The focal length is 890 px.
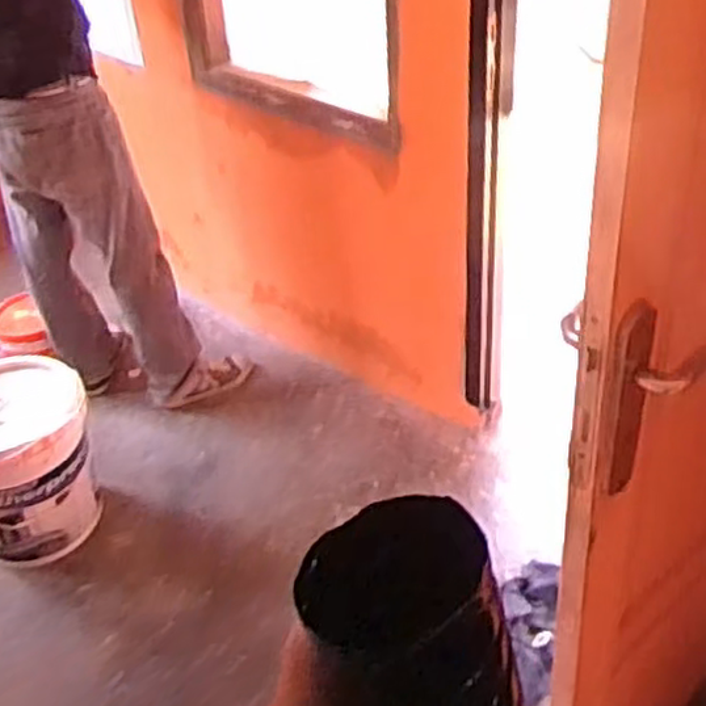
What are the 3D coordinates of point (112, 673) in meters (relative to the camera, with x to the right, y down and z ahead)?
(-0.400, 0.531, 1.627)

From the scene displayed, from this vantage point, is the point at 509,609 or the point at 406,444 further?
the point at 406,444

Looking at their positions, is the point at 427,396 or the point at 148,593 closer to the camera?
the point at 148,593

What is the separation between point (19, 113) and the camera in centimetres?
157.8

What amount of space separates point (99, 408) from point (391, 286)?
2.121ft

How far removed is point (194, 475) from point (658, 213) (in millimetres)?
1341

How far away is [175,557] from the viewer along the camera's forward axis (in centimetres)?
181.1

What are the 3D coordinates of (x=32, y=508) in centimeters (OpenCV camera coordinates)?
(-55.3, 26.2, 165.3)

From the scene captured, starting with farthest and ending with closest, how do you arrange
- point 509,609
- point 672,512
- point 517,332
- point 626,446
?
point 517,332 → point 509,609 → point 672,512 → point 626,446

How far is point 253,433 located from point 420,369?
0.38 meters

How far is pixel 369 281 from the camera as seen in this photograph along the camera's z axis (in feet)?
6.31

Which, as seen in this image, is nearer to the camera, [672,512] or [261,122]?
[672,512]

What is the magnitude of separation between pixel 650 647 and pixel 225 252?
4.137ft

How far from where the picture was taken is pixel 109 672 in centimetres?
162.9

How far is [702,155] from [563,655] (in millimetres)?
621

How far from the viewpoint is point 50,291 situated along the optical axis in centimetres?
176.3

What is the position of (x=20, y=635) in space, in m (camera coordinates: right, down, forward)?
(-0.577, 0.485, 1.697)

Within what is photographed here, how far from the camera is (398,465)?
1.92 m

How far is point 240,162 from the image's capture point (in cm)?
194.8

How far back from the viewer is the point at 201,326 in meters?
2.17

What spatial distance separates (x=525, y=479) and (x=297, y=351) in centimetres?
59.1

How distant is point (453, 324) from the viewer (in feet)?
6.19

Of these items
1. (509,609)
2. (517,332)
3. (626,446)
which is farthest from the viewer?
(517,332)
